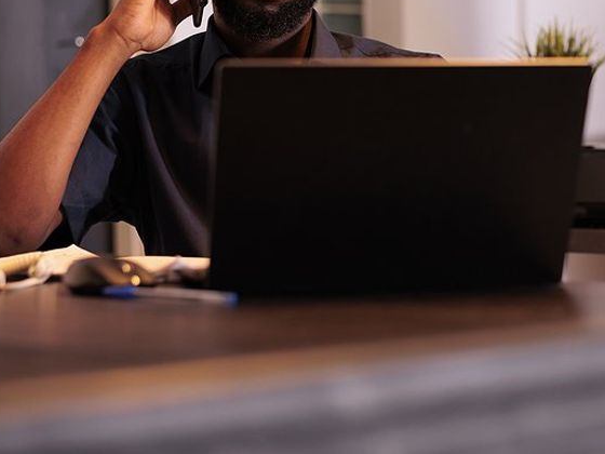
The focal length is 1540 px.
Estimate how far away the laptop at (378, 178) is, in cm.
123.3
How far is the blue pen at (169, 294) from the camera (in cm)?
132.4
